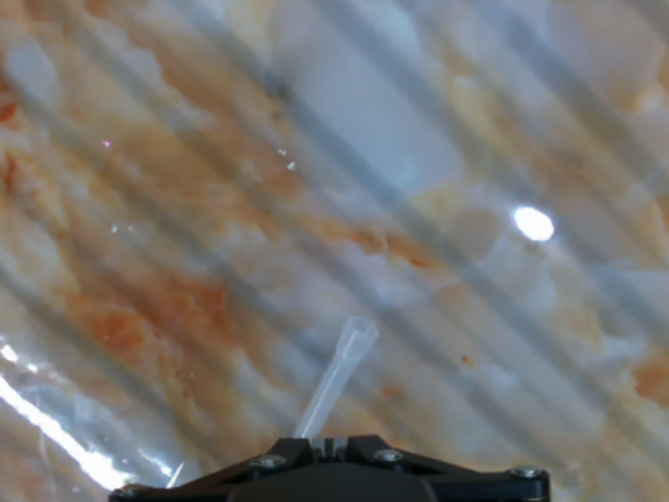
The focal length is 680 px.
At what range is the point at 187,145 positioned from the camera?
29.7 cm

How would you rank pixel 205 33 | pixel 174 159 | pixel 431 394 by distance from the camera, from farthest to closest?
pixel 431 394, pixel 174 159, pixel 205 33

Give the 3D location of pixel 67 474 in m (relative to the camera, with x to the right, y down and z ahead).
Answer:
(-0.146, 0.122, 0.371)

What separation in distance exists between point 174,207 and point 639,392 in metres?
0.228

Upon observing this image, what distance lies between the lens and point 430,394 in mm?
324

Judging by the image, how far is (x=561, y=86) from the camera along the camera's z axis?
269 millimetres

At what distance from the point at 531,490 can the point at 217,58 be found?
0.216 m

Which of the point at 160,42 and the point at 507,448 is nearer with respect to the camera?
the point at 160,42

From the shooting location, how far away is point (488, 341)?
1.020 feet

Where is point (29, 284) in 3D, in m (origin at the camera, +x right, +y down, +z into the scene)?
(-0.148, 0.016, 0.333)

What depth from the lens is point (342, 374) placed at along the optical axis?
1.073 feet

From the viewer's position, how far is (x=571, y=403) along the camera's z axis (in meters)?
0.316

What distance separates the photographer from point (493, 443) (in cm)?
32.9

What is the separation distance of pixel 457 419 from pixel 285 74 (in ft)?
0.588

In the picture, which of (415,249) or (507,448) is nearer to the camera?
(415,249)

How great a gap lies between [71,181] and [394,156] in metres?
0.146

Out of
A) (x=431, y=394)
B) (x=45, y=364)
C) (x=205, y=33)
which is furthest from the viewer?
(x=45, y=364)

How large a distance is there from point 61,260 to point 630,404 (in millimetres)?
275

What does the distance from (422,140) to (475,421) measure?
0.138m

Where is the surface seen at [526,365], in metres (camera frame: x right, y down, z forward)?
(0.088, 0.053, 0.312)

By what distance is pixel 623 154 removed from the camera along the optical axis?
275mm

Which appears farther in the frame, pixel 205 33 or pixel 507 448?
pixel 507 448

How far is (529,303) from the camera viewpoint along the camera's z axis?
0.302 metres
